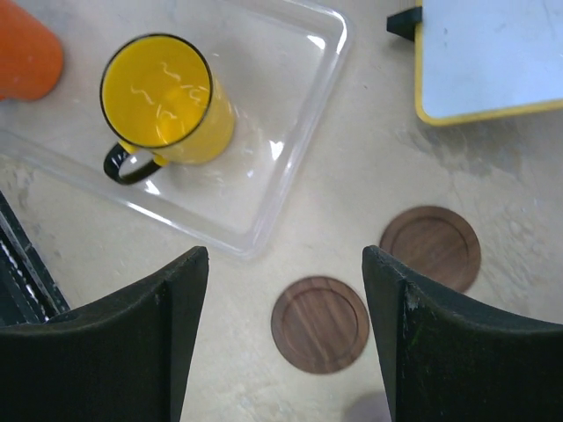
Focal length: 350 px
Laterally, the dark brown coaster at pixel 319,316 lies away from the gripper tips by 3.1 centimeters right.
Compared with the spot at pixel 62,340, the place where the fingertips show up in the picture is higher.
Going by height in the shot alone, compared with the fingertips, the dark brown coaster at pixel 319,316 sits lower.
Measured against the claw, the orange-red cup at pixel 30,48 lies left.
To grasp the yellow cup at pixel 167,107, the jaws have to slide left.
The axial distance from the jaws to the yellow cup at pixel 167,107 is 20.8 centimeters.
